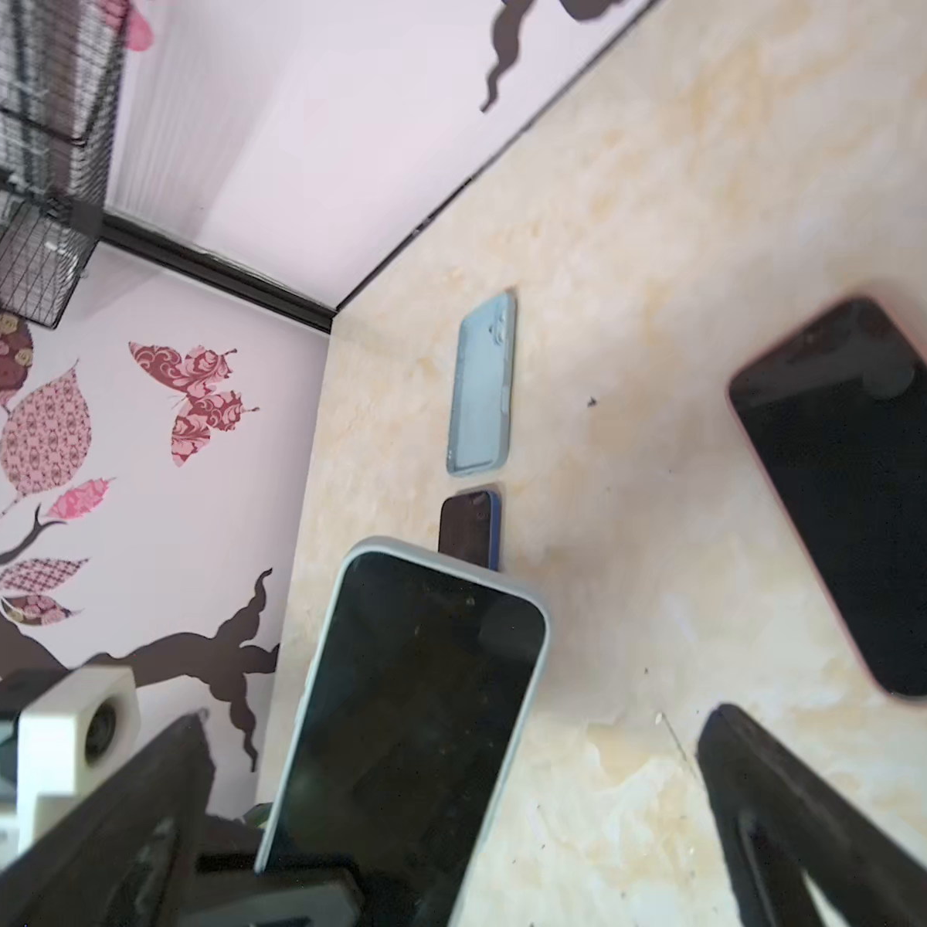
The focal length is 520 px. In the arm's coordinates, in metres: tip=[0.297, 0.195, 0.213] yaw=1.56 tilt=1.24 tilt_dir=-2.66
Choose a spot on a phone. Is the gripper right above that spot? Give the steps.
Phone: pixel (417, 705)
Spot straight below the gripper: (875, 744)
Offset right in the image ≈ -0.076 m
Offset up in the image ≈ 0.011 m
Image right, in the arm's axes = (cos(yaw), sin(yaw)) = (cos(1.56), sin(1.56)) = (0.011, 1.000)
Image up, in the arm's axes = (-sin(yaw), cos(yaw)) = (-1.000, 0.011)
Move = offset right × image right + offset up × image up = -0.076 × (0.011, 1.000) + 0.011 × (-1.000, 0.011) = (-0.012, -0.076) m
Target = tip + move = (0.297, 0.195) + (-0.012, -0.076) = (0.285, 0.119) m
Distance to move = √((-0.012)² + (-0.076)²) = 0.077 m
Lined up (within 0.02 m)? 0.077 ≥ 0.02, so no
